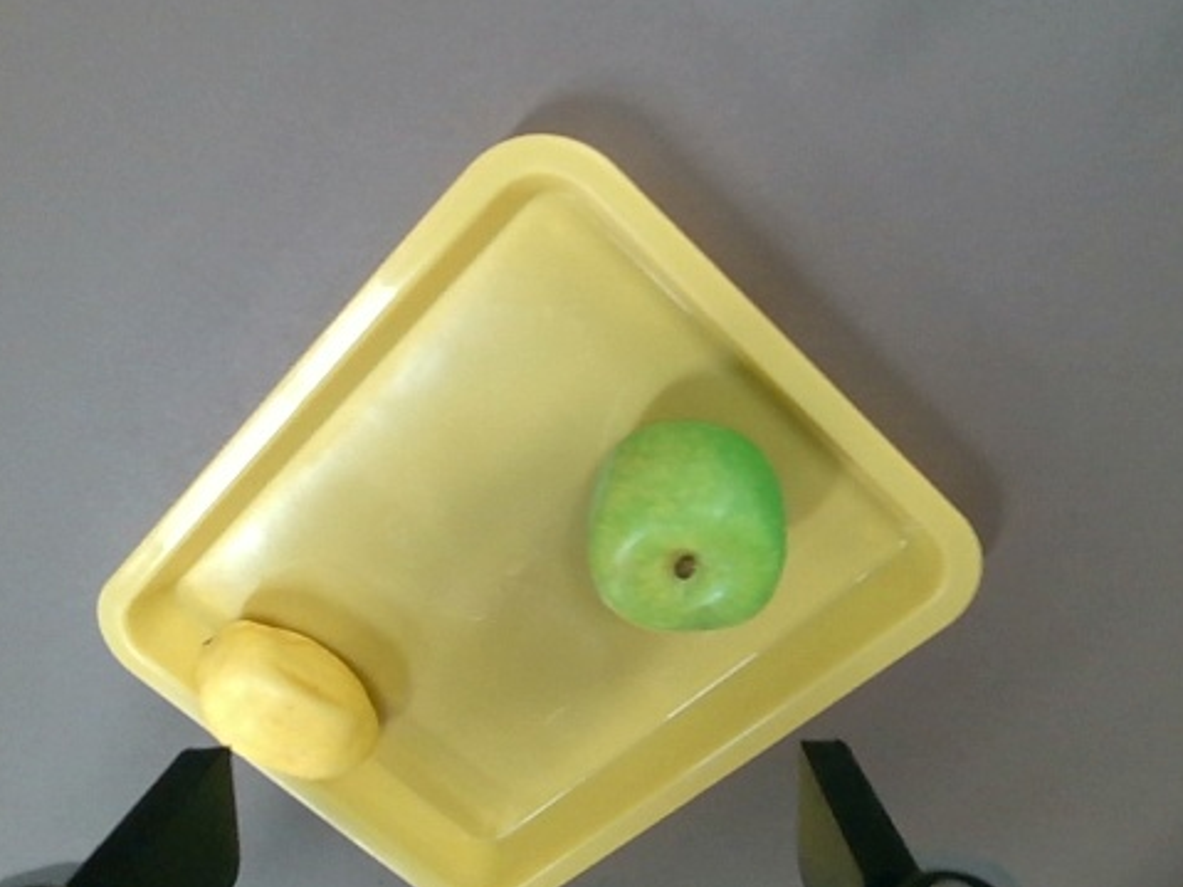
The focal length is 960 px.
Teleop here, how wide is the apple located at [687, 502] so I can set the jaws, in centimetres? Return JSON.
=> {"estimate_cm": 7.2}
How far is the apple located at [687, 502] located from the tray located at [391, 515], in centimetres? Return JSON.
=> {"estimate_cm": 15.7}
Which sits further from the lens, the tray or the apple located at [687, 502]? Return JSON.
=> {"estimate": "tray"}
